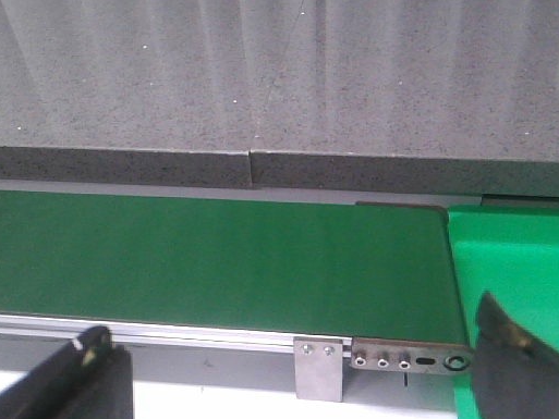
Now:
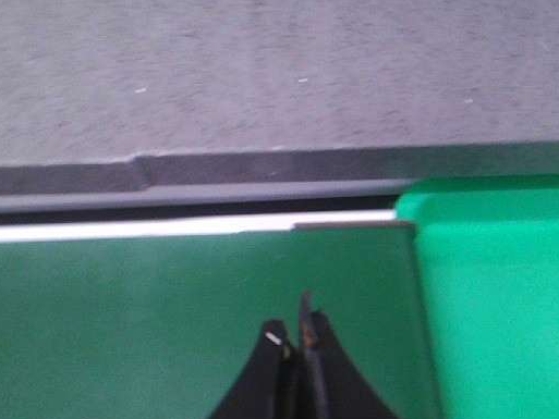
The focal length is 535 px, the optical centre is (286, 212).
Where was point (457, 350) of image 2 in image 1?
hidden
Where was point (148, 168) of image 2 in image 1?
[257, 164]
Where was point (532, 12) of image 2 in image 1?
[537, 101]
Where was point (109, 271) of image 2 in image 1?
[224, 215]
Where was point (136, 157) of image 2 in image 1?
[252, 152]
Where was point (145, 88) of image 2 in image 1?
[261, 121]
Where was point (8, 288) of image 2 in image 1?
[153, 219]
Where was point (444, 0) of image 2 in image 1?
[473, 92]
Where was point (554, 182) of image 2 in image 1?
[558, 210]
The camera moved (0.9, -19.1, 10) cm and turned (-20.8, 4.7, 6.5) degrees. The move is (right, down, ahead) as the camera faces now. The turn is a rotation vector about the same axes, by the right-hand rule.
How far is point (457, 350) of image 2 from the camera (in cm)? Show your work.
In image 1: hidden, so can't triangulate
Estimated depth ≈ 36.8 cm
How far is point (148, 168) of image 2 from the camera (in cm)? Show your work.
In image 1: (257, 164)
Lens distortion: small
Corrected for the turn = (257, 164) rotated by (20.8, -4.7, -6.5) degrees = (189, -42)
Disparity in y = -42 - 168 = -210 px
Pixels from centre = -42 - 212 = -254 px
Depth = (focal length × move down - pixels from centre × move ahead) / disparity = (535 × (-19.1) - (-254) × 10) / (-210) = (-10218.5 - (-2540)) / (-210) = -7678.5 / (-210) = 36.6 cm
